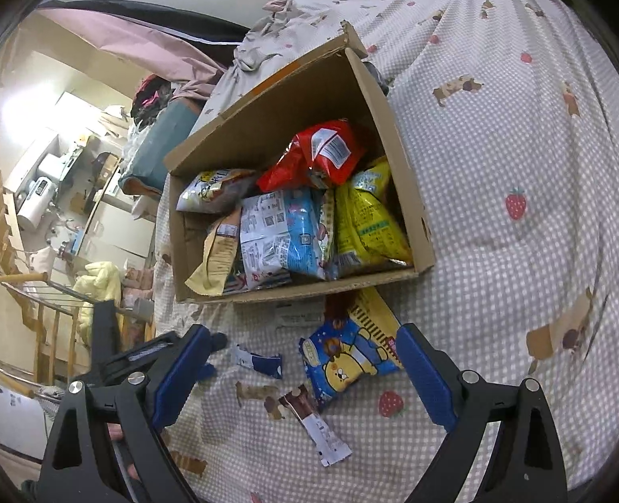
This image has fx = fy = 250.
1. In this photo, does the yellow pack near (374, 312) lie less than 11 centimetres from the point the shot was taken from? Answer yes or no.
No.
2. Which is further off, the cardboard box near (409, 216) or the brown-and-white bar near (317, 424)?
brown-and-white bar
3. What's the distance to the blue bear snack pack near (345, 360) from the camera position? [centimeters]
18.0
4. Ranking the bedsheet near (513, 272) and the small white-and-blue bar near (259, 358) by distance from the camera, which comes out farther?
small white-and-blue bar
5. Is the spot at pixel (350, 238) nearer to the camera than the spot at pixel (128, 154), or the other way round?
spot at pixel (350, 238)
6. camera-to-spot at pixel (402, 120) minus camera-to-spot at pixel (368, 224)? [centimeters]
7.5
